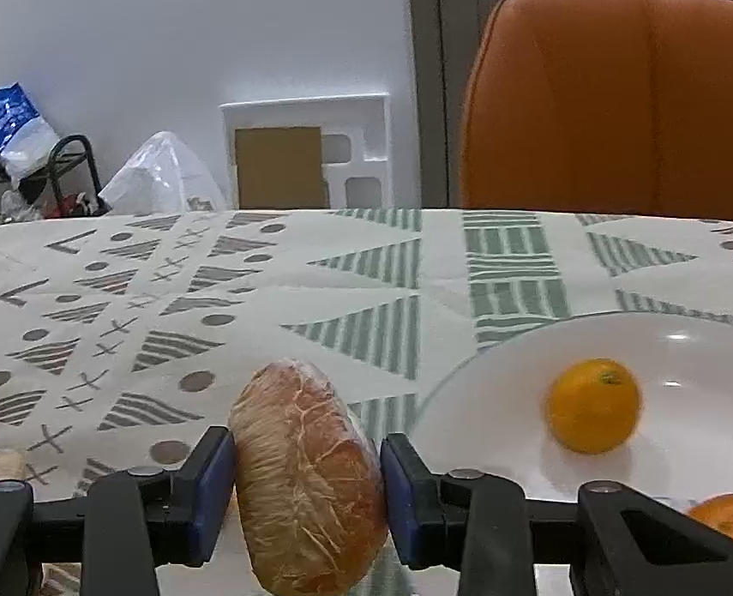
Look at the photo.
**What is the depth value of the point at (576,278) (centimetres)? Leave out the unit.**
36.7

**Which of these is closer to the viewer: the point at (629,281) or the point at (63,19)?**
point at (629,281)

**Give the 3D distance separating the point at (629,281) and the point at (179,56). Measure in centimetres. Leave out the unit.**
158.5

